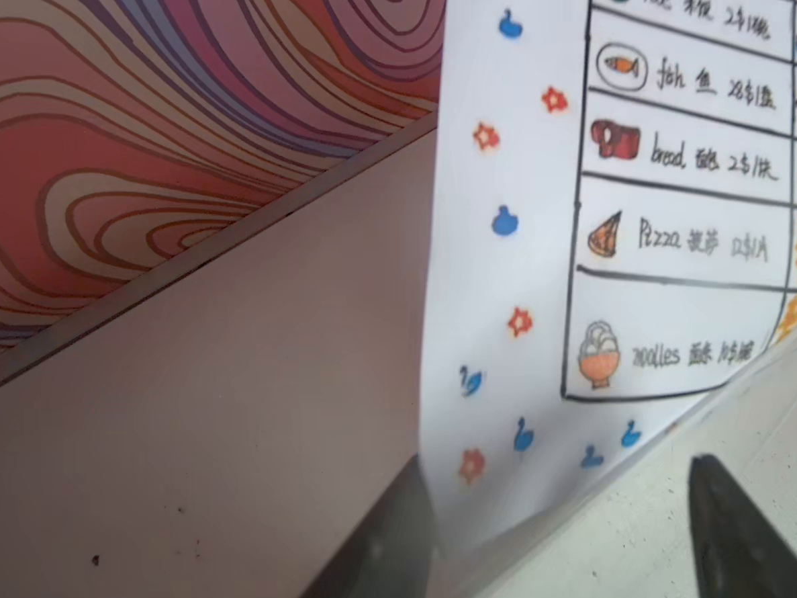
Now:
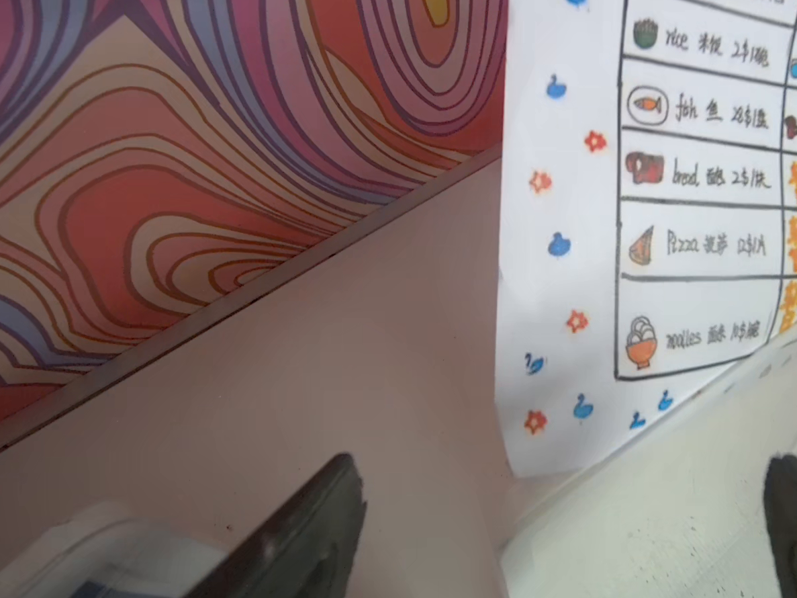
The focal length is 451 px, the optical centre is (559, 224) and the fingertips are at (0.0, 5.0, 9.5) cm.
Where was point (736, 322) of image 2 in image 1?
[726, 342]
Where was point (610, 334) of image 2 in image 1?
[558, 341]
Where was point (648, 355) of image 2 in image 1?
[607, 372]
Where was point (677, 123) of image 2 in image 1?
[658, 91]
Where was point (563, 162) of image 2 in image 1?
[514, 118]
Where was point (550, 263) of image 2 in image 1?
[492, 243]
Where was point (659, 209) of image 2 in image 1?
[631, 192]
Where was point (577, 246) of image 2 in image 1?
[526, 225]
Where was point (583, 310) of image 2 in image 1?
[528, 307]
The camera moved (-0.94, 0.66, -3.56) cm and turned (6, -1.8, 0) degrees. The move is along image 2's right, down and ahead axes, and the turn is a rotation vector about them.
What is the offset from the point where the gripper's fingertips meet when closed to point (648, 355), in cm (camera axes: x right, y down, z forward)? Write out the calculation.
In image 1: (607, 372)
Lens distortion: small
Without the rotation = (607, 372) rotated by (-6, 1.8, 0) degrees = (624, 427)
Parallax in y = 427 - 355 = 72 px
Pixels from centre = 427 - 224 = 203 px
Depth = (focal length · move down - pixels from centre · move ahead) / parallax = (451 · 0.66 - 203 · (-3.56)) / 72 = (297.66 - (-722.68)) / 72 = 1020.34 / 72 = 14.2 cm
Right of the camera ≈ 2.8 cm
Down from the camera ≈ 3.9 cm
From the fingertips = (right, down, depth) - fingertips = (2.8, 3.9, 14.2) - (0.0, 5.0, 9.5) = (2.8, -1.1, 4.7) cm
Between the fingers? no
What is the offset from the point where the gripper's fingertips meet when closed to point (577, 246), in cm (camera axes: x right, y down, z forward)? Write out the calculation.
In image 1: (526, 225)
Lens distortion: small
Without the rotation = (526, 225) rotated by (-6, 1.8, 0) degrees = (540, 272)
Parallax in x = 540 - 577 = -37 px
Pixels from centre = 540 - 559 = -19 px
Depth = (focal length · move right - pixels from centre · move ahead) / parallax = (451 · (-0.94) - (-19) · (-3.56)) / (-37) = (-423.94 - 67.64) / (-37) = -491.58 / (-37) = 13.3 cm
Right of the camera = (x - centre x) · depth / focal length = (577 - 559) · 13.3 / 451 = 0.5 cm
Down from the camera = (y - centre y) · depth / focal length = (246 - 224) · 13.3 / 451 = 0.6 cm
From the fingertips = (right, down, depth) - fingertips = (0.5, 0.6, 13.3) - (0.0, 5.0, 9.5) = (0.5, -4.4, 3.8) cm
Between the fingers? no
